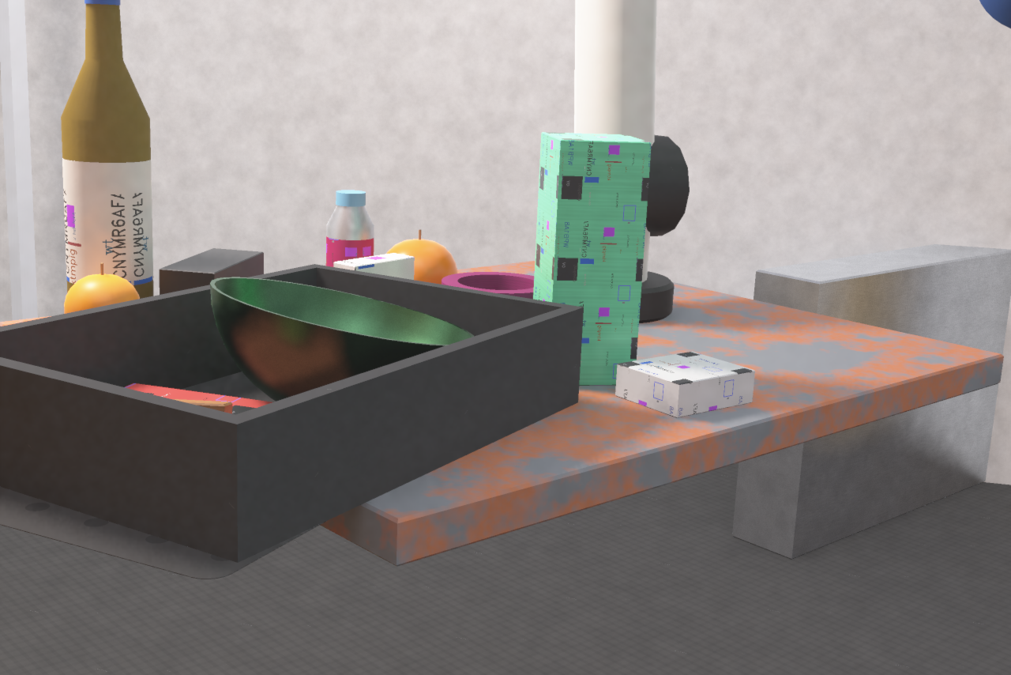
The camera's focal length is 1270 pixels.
1. Camera distance of the bowl located at (312, 348)? Give it in inches. No need to be exact. Digits only.
32
2. So how far away from us is the box located at (594, 241) in this picture? Give it in inches. No need to be exact. Digits only.
39
3. The surface at (159, 248) farther than the bottle located at (107, 162) by? Give it in inches. No need to be exact. Digits only.
97
4. Compute the norm of the vector from the surface at (159, 248) to the bowl located at (312, 348). Give it in inches. No need to be exact. Digits only.
114
5. How far away does the surface at (336, 502) sit from the point where this was shot? Give it in inches. No need to be exact. Digits only.
29
6. Roughly how far is the box located at (594, 241) from the bottle located at (107, 162) in the actual scene? Give it in inches. No need to be exact. Digits only.
17
7. Distance of the surface at (428, 45) from the lens? Give it in inches. No need to be exact. Digits only.
130
8. How far does the surface at (181, 199) lie from the point of view of this shot? Give it in inches. No need to be exact. Digits only.
139
